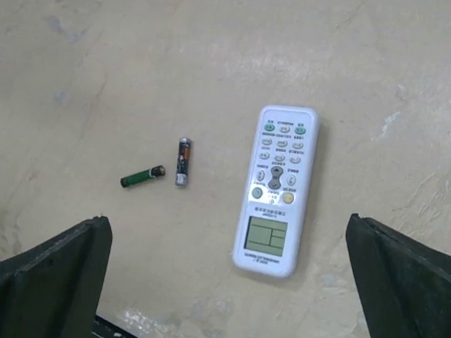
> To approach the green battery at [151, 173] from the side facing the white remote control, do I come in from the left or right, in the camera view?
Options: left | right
right
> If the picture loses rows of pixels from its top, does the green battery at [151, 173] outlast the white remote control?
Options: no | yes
no
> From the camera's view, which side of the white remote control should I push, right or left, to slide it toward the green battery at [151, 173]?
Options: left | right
right
